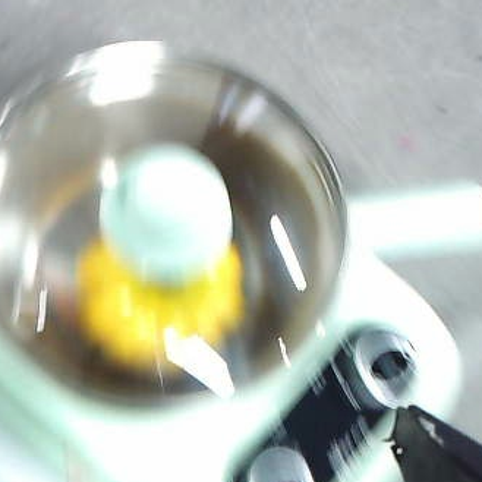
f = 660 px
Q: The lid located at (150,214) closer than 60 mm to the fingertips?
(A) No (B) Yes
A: A
